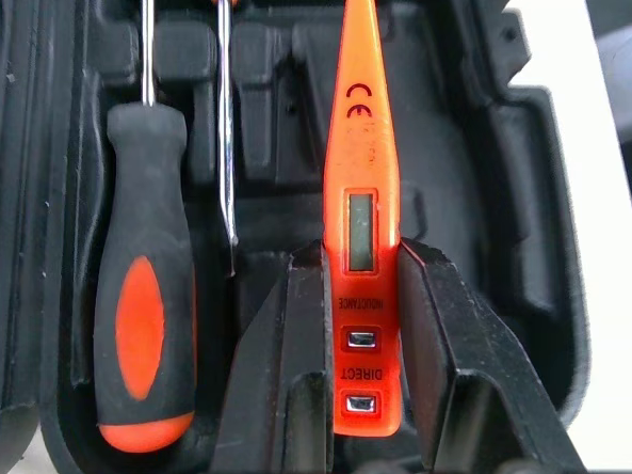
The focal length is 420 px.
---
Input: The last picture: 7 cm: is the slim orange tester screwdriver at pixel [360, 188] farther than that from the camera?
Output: Yes.
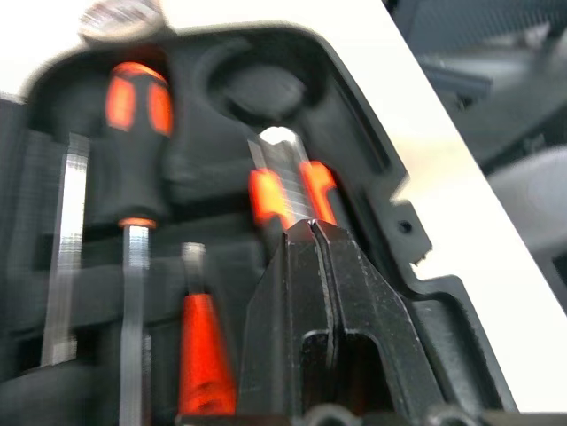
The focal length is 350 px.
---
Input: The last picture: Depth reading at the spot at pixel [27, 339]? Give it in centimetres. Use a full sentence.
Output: The spot at pixel [27, 339] is at a depth of 10.3 cm.
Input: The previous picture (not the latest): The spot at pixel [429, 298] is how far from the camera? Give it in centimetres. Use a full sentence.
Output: The estimated depth of the spot at pixel [429, 298] from the camera is 7.0 cm.
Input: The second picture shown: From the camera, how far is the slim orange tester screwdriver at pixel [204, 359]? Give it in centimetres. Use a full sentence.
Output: The range from the camera to the slim orange tester screwdriver at pixel [204, 359] is 10.1 cm.
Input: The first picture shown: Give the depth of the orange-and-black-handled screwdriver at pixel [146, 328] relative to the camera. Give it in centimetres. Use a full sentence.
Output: From the lens, the orange-and-black-handled screwdriver at pixel [146, 328] is about 10.2 cm away.
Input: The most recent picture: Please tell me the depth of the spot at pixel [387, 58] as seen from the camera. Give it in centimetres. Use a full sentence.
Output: The spot at pixel [387, 58] appears at a camera distance of 19.2 cm.
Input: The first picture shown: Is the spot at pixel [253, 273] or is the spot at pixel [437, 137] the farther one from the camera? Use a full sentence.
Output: Between the spot at pixel [253, 273] and the spot at pixel [437, 137], the one lying at greater depth is the spot at pixel [437, 137].
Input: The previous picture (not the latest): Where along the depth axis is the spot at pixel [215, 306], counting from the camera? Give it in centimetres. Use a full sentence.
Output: The spot at pixel [215, 306] has a depth from the camera of 11.9 cm.
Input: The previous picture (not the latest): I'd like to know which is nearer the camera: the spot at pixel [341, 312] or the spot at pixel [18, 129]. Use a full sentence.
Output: Between the spot at pixel [341, 312] and the spot at pixel [18, 129], the one more in the foreground is the spot at pixel [341, 312].
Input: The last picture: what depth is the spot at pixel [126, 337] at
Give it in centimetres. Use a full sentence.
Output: The depth of the spot at pixel [126, 337] is 10.4 cm.
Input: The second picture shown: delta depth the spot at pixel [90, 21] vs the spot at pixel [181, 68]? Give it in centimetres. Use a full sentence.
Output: The depth of the spot at pixel [90, 21] minus the depth of the spot at pixel [181, 68] comes out to 3.3 cm.
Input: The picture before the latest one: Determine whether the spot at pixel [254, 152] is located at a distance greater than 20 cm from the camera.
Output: No.
